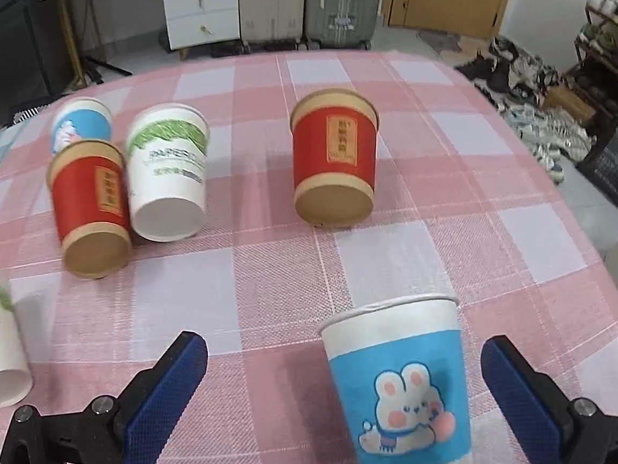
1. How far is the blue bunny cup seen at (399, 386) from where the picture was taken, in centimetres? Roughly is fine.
About 12 centimetres from the camera.
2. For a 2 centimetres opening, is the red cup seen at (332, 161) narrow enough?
No.
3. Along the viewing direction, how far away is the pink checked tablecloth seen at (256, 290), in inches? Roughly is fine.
8 inches.
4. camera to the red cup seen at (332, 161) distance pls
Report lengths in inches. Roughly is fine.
Around 8 inches.
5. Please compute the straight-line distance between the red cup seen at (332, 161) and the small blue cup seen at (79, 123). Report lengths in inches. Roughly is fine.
I get 9 inches.
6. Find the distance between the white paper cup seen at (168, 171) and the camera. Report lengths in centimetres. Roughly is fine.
That's 19 centimetres.
